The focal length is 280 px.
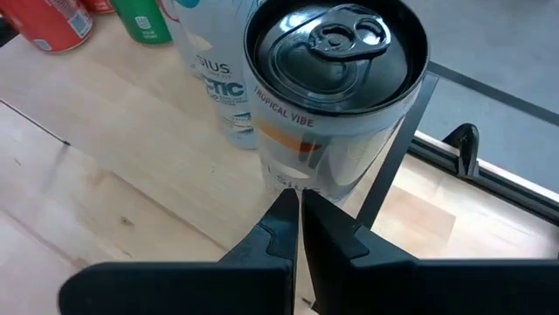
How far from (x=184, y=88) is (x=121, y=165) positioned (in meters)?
0.089

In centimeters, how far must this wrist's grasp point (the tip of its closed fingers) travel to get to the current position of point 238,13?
8.3

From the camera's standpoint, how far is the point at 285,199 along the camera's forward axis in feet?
0.308

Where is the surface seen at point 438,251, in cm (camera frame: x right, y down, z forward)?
(19.4, 11.6, 33.9)

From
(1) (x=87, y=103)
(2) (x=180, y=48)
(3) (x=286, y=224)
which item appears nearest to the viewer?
(3) (x=286, y=224)

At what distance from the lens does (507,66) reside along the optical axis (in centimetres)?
149.2

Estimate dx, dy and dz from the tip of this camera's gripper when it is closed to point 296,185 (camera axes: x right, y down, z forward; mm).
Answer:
(-1, -4, 33)

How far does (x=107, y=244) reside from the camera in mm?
350

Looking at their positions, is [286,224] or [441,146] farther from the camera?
[441,146]

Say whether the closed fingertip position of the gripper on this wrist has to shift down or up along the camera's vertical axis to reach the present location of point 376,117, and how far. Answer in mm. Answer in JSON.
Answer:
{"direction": "up", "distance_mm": 31}

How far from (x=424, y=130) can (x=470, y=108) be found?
28.3 cm

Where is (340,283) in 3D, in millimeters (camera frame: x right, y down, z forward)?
(14, 29, 63)

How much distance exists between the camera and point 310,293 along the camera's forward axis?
194 millimetres

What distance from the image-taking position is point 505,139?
51.96 inches

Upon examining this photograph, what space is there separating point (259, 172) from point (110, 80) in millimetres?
177

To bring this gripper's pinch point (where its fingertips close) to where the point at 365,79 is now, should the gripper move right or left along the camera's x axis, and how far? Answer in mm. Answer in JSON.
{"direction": "right", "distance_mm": 19}

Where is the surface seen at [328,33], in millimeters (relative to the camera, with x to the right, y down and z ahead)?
(18, -43, 100)

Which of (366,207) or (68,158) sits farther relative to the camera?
(68,158)

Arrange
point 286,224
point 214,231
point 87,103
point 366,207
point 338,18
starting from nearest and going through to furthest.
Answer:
1. point 286,224
2. point 338,18
3. point 366,207
4. point 214,231
5. point 87,103

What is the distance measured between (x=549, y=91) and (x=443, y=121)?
1.957 feet

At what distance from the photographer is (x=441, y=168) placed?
15.02 inches

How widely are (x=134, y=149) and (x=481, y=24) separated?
2.045 m

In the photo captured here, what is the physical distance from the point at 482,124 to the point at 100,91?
1.593 m

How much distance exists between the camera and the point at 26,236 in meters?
0.356

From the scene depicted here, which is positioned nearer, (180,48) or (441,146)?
(180,48)

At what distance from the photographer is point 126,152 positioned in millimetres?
242

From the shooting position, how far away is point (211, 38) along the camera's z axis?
0.131 metres
